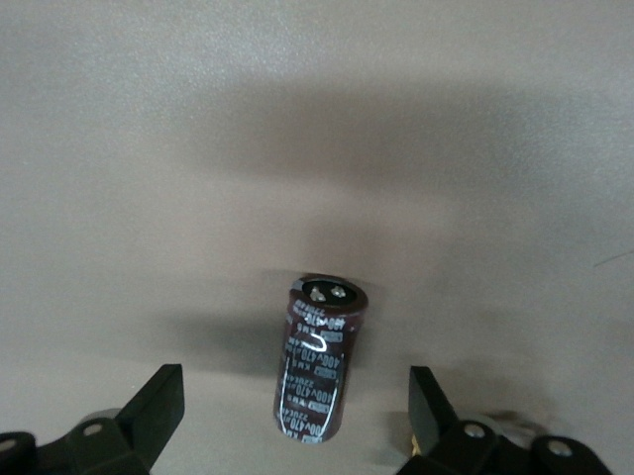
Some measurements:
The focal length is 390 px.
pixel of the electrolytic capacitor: (x=319, y=371)
